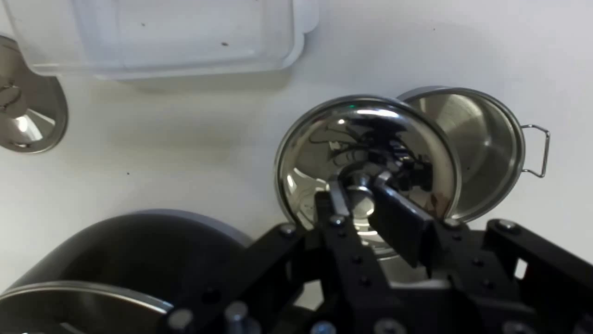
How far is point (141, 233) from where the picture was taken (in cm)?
26.8

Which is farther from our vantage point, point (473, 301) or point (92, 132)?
point (92, 132)

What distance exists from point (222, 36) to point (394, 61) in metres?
0.123

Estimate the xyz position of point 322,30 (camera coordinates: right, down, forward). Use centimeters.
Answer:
(1.8, -9.4, 23.4)

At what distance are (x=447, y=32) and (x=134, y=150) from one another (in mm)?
261

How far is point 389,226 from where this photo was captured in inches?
5.62

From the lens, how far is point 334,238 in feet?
0.379

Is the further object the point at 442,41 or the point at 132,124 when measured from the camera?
the point at 132,124

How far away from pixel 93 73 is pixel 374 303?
10.90 inches

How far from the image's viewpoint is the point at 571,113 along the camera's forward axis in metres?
0.235

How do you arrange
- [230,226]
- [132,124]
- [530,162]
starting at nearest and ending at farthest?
[530,162] → [132,124] → [230,226]

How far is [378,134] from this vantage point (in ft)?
0.544

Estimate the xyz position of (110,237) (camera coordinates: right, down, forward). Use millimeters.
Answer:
(-143, 53, 262)

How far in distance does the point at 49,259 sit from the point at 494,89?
0.345 meters

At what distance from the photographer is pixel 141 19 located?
0.247 meters

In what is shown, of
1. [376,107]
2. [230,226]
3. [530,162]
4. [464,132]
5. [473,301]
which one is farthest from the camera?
[230,226]

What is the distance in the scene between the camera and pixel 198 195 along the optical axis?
11.98 inches

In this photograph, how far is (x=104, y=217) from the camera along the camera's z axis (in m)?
0.329

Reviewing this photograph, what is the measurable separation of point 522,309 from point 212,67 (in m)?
0.228

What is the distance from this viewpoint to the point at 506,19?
0.217m

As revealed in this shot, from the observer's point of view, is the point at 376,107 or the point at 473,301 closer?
the point at 473,301

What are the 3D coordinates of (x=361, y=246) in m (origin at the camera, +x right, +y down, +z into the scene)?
(0.020, 0.024, 0.107)

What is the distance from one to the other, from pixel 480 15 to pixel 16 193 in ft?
1.391
